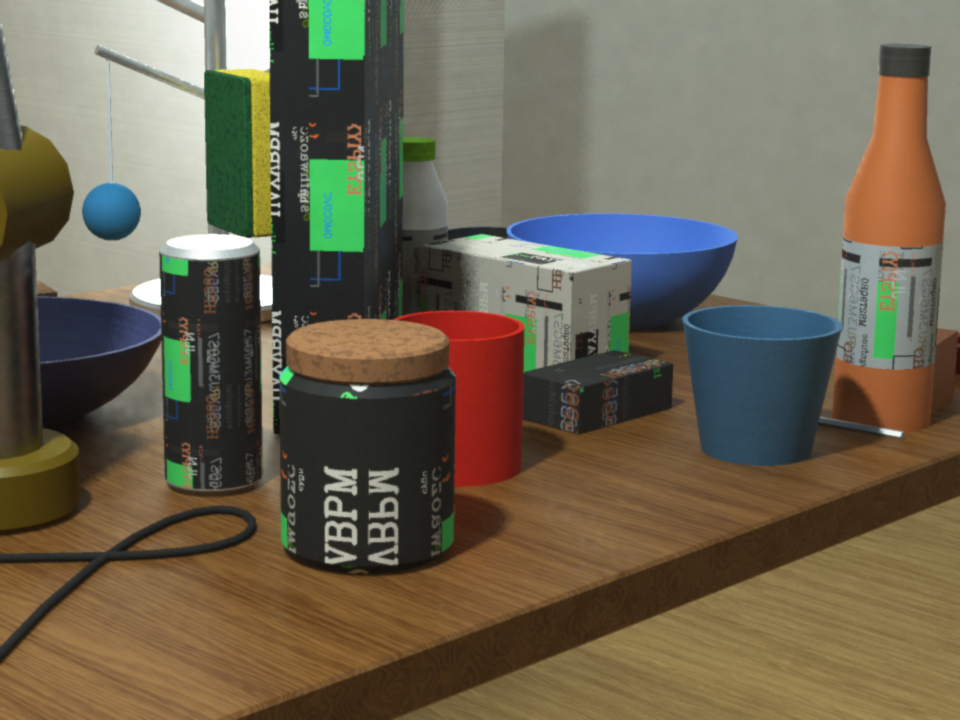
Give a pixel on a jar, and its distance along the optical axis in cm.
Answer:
[367, 445], 91.3 cm

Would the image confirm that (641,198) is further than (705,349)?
Yes

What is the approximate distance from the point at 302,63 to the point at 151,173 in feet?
4.819

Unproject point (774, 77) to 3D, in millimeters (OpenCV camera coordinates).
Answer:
(599, -574, 3973)

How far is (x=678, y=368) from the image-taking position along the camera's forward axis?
52.74 inches

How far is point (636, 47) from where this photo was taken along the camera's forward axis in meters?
3.944

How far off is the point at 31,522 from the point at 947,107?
330.1 cm

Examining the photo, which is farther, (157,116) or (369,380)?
(157,116)

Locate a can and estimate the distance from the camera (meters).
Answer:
[211, 364], 1.027 meters

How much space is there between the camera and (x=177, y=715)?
773mm

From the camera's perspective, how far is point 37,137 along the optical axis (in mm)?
997

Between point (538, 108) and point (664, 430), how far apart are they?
2830 mm

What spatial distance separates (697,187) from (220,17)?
2652mm

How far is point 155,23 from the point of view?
97.84 inches

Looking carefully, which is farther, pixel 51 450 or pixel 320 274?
pixel 320 274

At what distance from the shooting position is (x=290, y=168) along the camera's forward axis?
1127 millimetres

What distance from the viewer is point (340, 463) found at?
3.006 ft

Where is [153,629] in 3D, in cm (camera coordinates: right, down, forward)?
(-14.4, 11.9, 86.1)

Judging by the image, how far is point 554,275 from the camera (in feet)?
4.162
